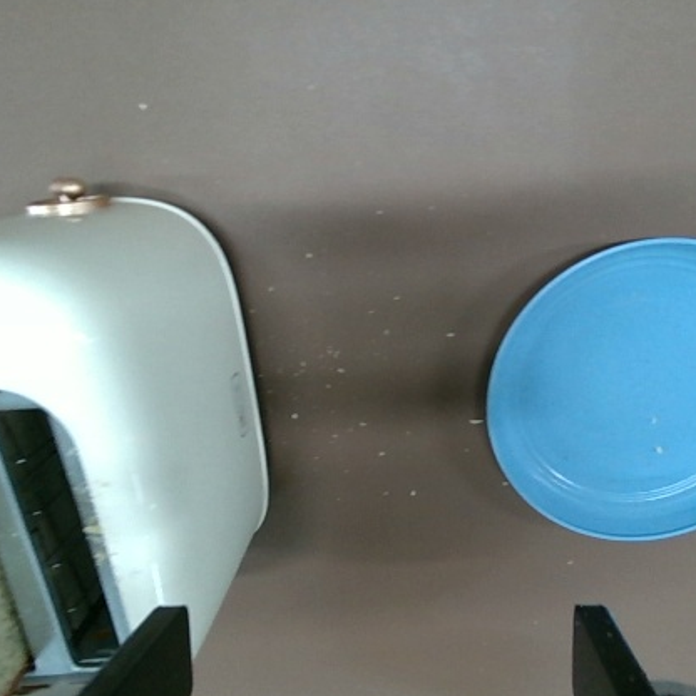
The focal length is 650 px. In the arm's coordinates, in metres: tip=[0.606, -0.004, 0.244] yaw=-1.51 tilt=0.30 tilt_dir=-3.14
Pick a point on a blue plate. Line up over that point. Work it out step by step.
Blue plate: pixel (651, 392)
Spot straight below the gripper: (414, 317)
Error right in the picture ≈ 0.149 m
Error up in the picture ≈ -0.050 m
Picture right, in the arm's axes = (cos(yaw), sin(yaw)) = (cos(-1.51), sin(-1.51)) = (0.061, -0.998)
Picture up, in the arm's axes = (-sin(yaw), cos(yaw)) = (0.998, 0.061)
Move = error right · picture right + error up · picture up = 0.149 · (0.061, -0.998) + (-0.050) · (0.998, 0.061) = (-0.041, -0.152) m
Goal = tip + move = (0.606, -0.004) + (-0.041, -0.152) = (0.565, -0.156) m
Distance to move = √((-0.041)² + (-0.152)²) = 0.157 m
Lined up before moving (within 0.02 m)? 0.157 ≥ 0.02, so no
